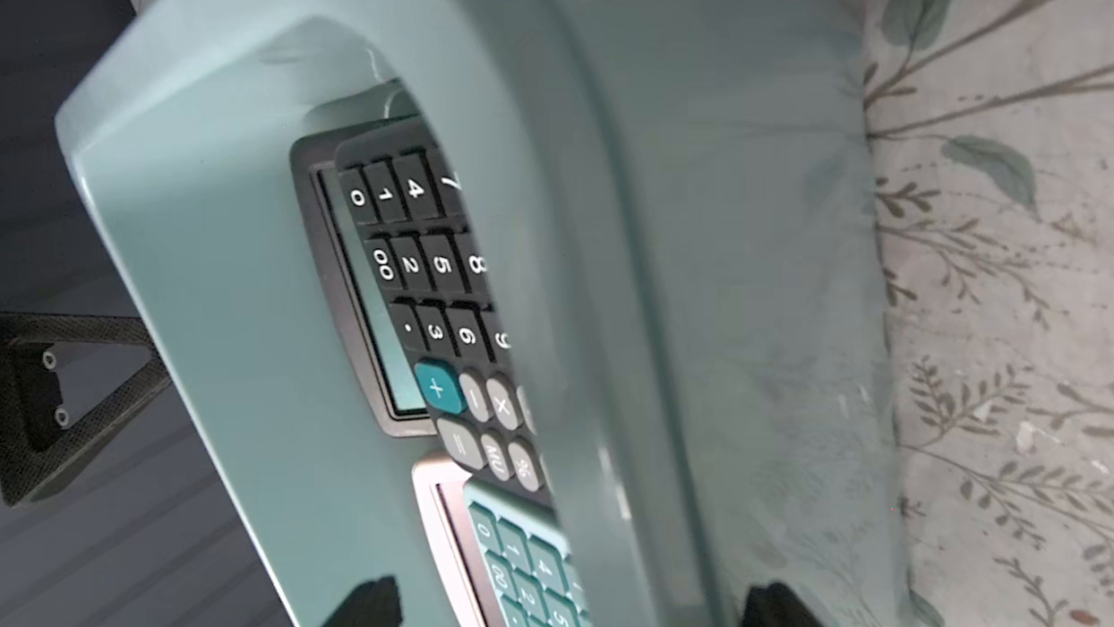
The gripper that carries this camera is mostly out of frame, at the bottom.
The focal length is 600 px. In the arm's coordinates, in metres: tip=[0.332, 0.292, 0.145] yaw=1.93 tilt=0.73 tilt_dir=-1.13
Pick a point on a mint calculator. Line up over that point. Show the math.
Mint calculator: pixel (541, 580)
Spot straight below the gripper: (866, 286)
Gap right in the picture ≈ -0.059 m
Gap up in the picture ≈ -0.100 m
Picture right, in the arm's axes = (cos(yaw), sin(yaw)) = (cos(1.93), sin(1.93)) = (-0.352, 0.936)
Picture up, in the arm's axes = (-sin(yaw), cos(yaw)) = (-0.936, -0.352)
Move = gap right * picture right + gap up * picture up = -0.059 * (-0.352, 0.936) + (-0.100) * (-0.936, -0.352) = (0.114, -0.020) m
New position = tip + move = (0.332, 0.292) + (0.114, -0.020) = (0.446, 0.272) m
Distance to move = sqrt(0.114^2 + (-0.020)^2) = 0.116 m
Lined up already (within 0.02 m)? 0.116 >= 0.02, so no
